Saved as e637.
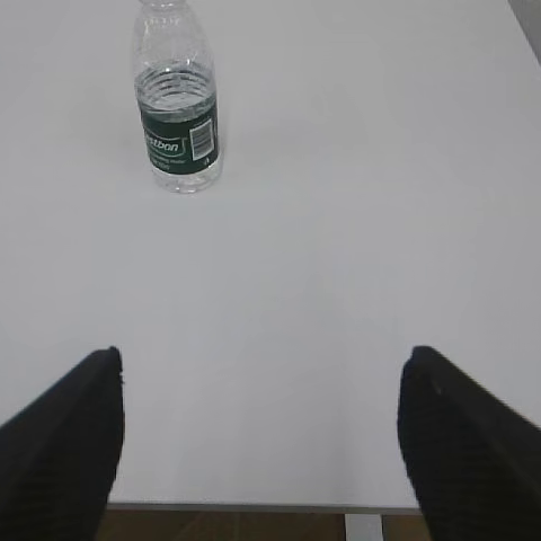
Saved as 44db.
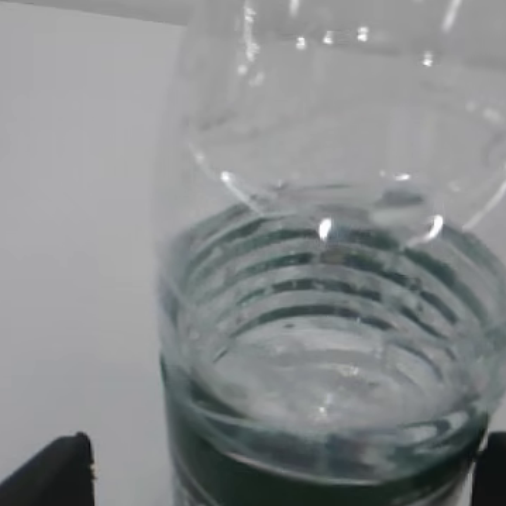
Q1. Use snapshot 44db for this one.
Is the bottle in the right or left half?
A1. Right.

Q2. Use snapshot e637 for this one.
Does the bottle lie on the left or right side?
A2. Left.

